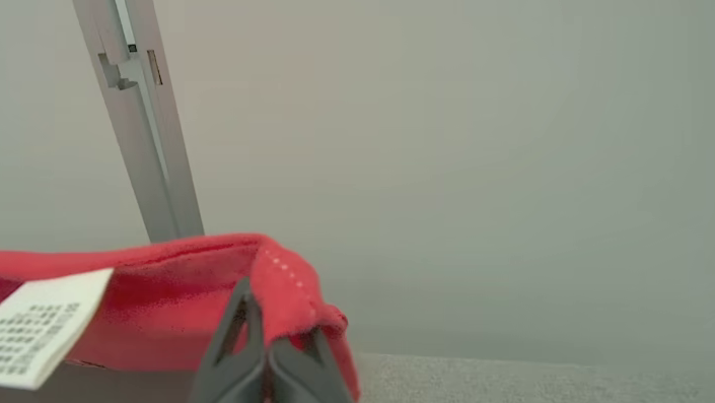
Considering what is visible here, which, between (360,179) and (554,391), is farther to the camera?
(360,179)

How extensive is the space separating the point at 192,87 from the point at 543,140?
343mm

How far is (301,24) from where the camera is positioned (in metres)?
0.472

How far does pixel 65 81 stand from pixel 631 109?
1.798 feet

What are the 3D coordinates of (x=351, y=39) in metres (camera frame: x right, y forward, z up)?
(-0.008, 0.478, 0.146)

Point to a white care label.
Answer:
(18,331)

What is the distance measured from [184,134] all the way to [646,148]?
44.6 centimetres

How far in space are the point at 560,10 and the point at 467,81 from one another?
3.44 inches

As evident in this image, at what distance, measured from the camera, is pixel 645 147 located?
1.723ft

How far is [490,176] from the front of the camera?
0.542 m

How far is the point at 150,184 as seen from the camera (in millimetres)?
557

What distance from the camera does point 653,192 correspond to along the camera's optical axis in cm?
54.7

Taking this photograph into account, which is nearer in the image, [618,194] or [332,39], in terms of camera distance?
[332,39]

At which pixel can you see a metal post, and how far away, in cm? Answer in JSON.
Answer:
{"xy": [129, 69], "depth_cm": 49.2}

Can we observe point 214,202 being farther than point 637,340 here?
No

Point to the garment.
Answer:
[168,292]

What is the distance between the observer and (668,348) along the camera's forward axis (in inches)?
25.36

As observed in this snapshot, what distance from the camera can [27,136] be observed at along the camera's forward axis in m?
0.527

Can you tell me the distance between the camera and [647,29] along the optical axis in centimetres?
47.4

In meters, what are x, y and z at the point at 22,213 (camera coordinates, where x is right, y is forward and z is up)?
(-0.431, 0.580, -0.012)
